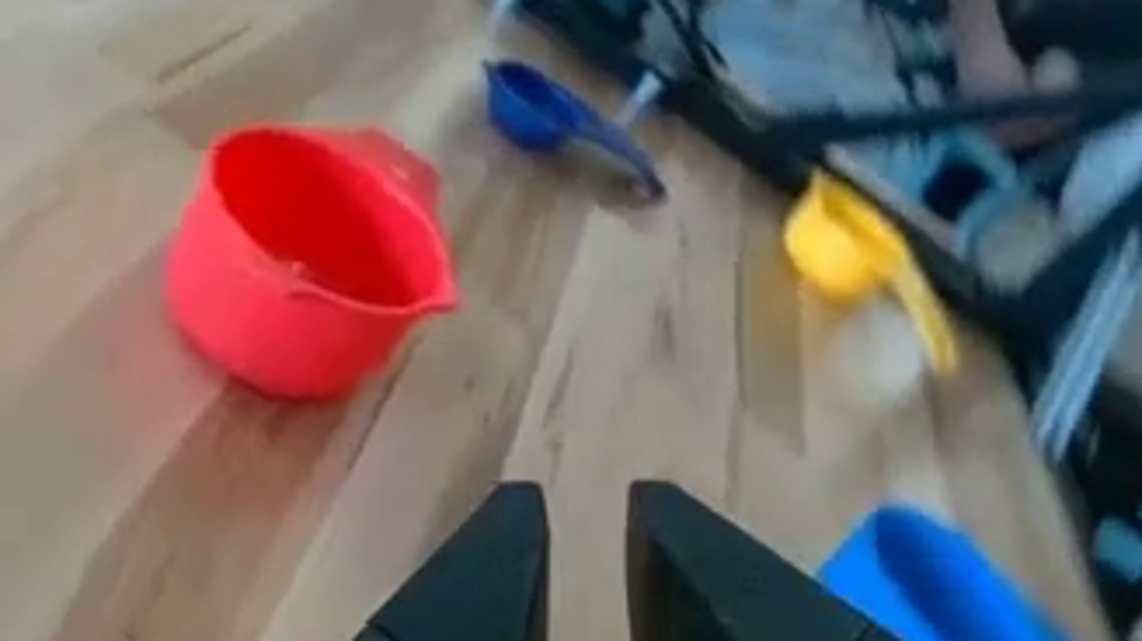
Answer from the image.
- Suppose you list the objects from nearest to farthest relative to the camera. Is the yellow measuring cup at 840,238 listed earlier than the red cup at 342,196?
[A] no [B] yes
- A
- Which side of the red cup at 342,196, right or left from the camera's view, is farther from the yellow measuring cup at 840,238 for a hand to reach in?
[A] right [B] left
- B
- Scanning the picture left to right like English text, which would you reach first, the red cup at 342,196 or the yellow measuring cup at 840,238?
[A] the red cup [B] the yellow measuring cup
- A
